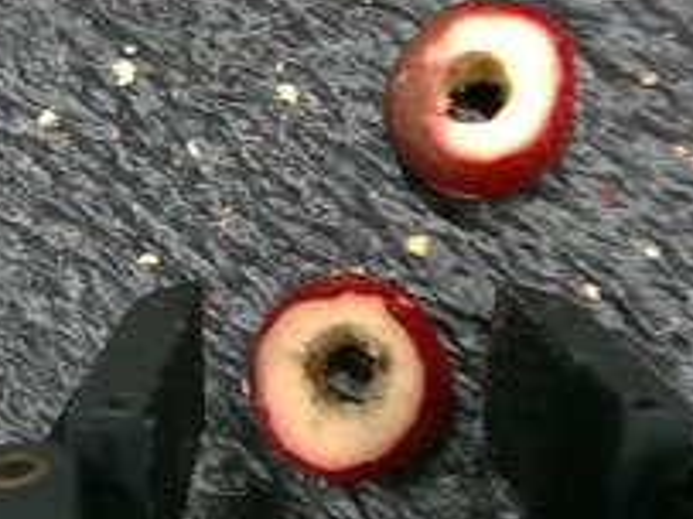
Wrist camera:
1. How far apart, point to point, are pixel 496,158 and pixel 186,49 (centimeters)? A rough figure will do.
6 centimeters.
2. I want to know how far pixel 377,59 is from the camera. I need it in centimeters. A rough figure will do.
13 centimeters.
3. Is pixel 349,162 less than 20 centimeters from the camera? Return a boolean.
True
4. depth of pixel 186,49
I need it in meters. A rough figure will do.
0.13 meters.
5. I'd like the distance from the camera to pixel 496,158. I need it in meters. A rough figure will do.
0.11 meters.
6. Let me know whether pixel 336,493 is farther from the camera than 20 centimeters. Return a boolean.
False
